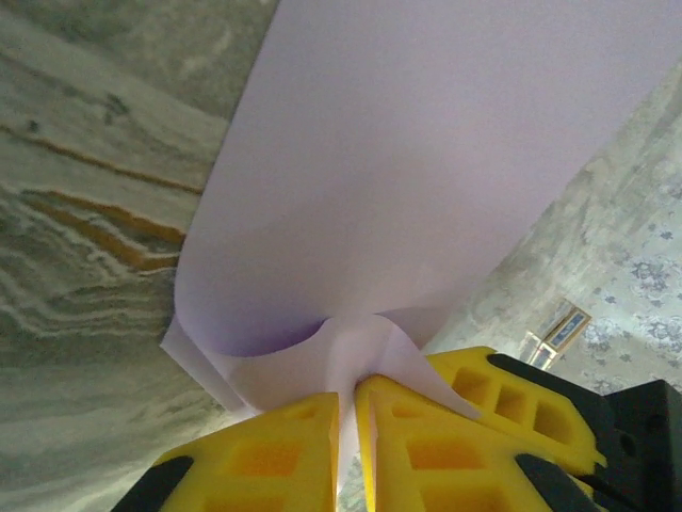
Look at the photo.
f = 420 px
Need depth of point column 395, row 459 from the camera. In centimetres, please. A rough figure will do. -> 6 centimetres
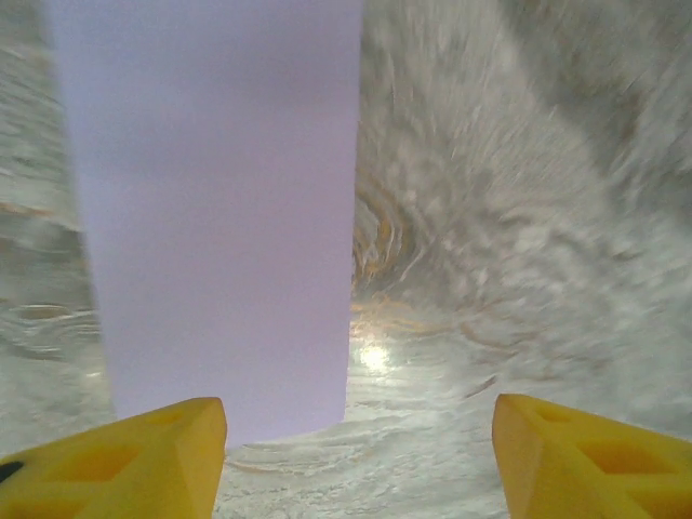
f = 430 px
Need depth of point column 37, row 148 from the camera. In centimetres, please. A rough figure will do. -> 13 centimetres
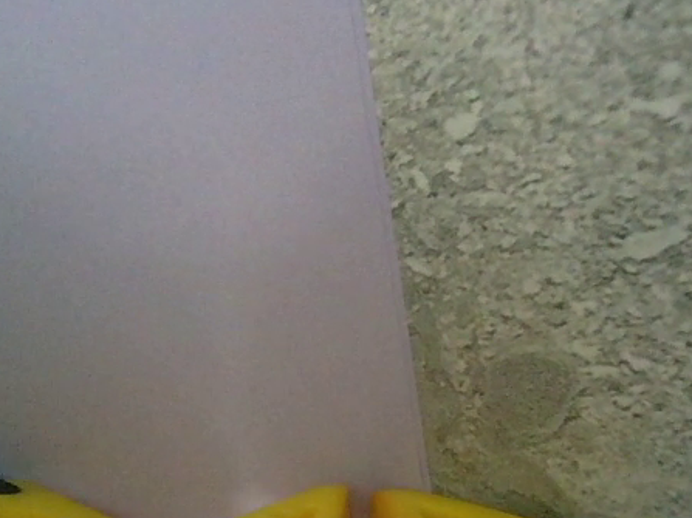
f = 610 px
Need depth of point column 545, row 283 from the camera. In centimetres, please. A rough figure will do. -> 7 centimetres
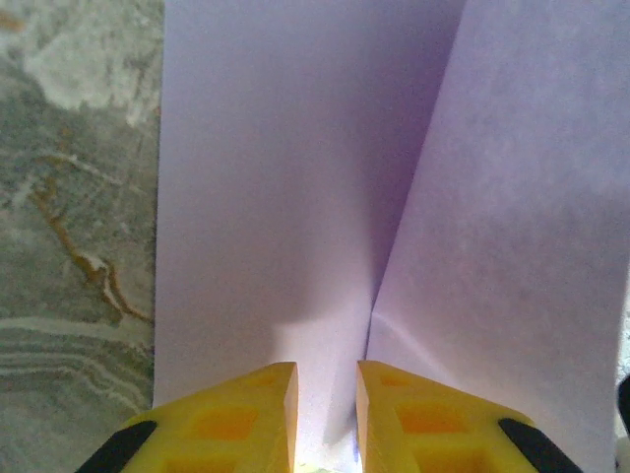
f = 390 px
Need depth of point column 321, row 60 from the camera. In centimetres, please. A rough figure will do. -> 7 centimetres
